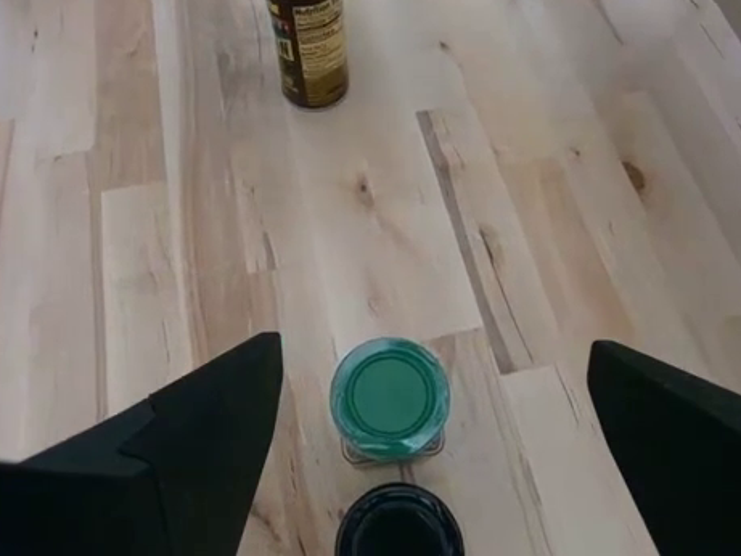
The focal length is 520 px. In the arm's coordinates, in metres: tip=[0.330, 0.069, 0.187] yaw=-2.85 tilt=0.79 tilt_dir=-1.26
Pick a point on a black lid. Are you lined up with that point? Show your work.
Black lid: at (399, 521)
Where the gripper would land if it went straight down: (422, 422)
Error right in the picture ≈ -0.009 m
Error up in the picture ≈ -0.033 m
Picture right, in the arm's axes = (cos(yaw), sin(yaw)) = (cos(-2.85), sin(-2.85)) = (-0.958, -0.287)
Picture up, in the arm's axes = (-sin(yaw), cos(yaw)) = (0.287, -0.958)
Move = error right * picture right + error up * picture up = -0.009 * (-0.958, -0.287) + (-0.033) * (0.287, -0.958) = (-0.001, 0.034) m
Target = tip + move = (0.330, 0.069) + (-0.001, 0.034) = (0.329, 0.103) m
Length of the move = sqrt((-0.001)^2 + 0.034^2) = 0.034 m
Lined up (within 0.02 m)? 0.034 >= 0.02, so no
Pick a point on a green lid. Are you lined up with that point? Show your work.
Green lid: at (389, 388)
Where the gripper would land if it went straight down: (422, 422)
Error right in the picture ≈ -0.012 m
Error up in the picture ≈ 0.012 m
Picture right, in the arm's axes = (cos(yaw), sin(yaw)) = (cos(-2.85), sin(-2.85)) = (-0.958, -0.287)
Picture up, in the arm's axes = (-sin(yaw), cos(yaw)) = (0.287, -0.958)
Move = error right * picture right + error up * picture up = -0.012 * (-0.958, -0.287) + 0.012 * (0.287, -0.958) = (0.015, -0.008) m
Target = tip + move = (0.330, 0.069) + (0.015, -0.008) = (0.345, 0.061) m
Length of the move = sqrt(0.015^2 + (-0.008)^2) = 0.017 m
Lined up (within 0.02 m)? 0.017 < 0.02, so yes
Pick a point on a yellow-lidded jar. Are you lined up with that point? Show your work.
Yellow-lidded jar: at (311, 71)
Where the gripper would land if it went straight down: (422, 422)
Error right in the picture ≈ -0.065 m
Error up in the picture ≈ 0.232 m
Picture right, in the arm's axes = (cos(yaw), sin(yaw)) = (cos(-2.85), sin(-2.85)) = (-0.958, -0.287)
Picture up, in the arm's axes = (-sin(yaw), cos(yaw)) = (0.287, -0.958)
Move = error right * picture right + error up * picture up = -0.065 * (-0.958, -0.287) + 0.232 * (0.287, -0.958) = (0.129, -0.204) m
Target = tip + move = (0.330, 0.069) + (0.129, -0.204) = (0.459, -0.135) m
Length of the move = sqrt(0.129^2 + (-0.204)^2) = 0.241 m
Lined up (within 0.02 m)? 0.241 >= 0.02, so no
